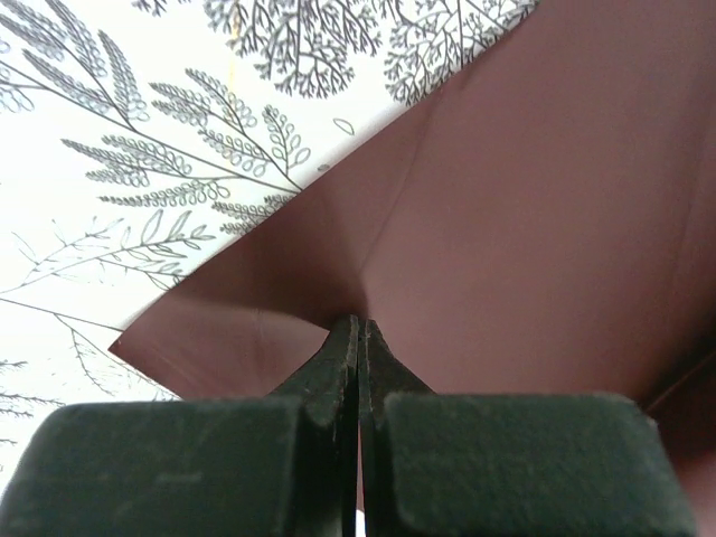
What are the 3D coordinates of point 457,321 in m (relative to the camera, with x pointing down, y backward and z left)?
(0.020, -0.169, -0.040)

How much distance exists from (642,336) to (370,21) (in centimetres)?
20.7

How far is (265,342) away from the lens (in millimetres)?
141

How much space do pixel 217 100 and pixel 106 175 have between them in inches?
1.18

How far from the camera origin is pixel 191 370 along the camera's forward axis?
13.6cm

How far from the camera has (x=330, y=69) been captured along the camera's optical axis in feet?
0.336

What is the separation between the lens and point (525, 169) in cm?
13.9

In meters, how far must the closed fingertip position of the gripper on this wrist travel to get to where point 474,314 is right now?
0.050

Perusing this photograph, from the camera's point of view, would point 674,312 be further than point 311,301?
Yes

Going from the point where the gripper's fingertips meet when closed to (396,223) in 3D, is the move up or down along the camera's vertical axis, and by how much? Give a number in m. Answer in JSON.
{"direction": "up", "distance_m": 0.033}

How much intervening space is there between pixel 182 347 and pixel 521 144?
120mm

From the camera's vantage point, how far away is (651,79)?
0.452 ft

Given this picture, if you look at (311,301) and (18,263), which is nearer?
(18,263)

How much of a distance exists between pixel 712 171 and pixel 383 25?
15.2 cm

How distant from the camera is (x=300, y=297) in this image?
0.136 meters

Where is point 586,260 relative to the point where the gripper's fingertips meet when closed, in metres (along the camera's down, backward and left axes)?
(-0.022, -0.026, -0.093)

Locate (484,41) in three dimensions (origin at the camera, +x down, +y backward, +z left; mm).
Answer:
(-59, -112, -34)

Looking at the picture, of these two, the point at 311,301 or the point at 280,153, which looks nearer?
the point at 280,153

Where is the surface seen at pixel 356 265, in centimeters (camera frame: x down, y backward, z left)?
(-0.1, -13.6, -0.1)

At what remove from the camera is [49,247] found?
0.101m

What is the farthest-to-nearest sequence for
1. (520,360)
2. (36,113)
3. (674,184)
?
(520,360)
(674,184)
(36,113)

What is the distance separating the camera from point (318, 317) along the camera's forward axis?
14.2cm

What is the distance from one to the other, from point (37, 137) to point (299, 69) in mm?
57

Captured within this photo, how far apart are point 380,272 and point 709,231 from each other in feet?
0.514

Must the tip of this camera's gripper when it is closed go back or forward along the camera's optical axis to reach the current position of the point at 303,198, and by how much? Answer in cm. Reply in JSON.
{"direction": "back", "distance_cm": 3.1}

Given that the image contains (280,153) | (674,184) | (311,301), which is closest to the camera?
(280,153)

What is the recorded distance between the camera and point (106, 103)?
0.295ft
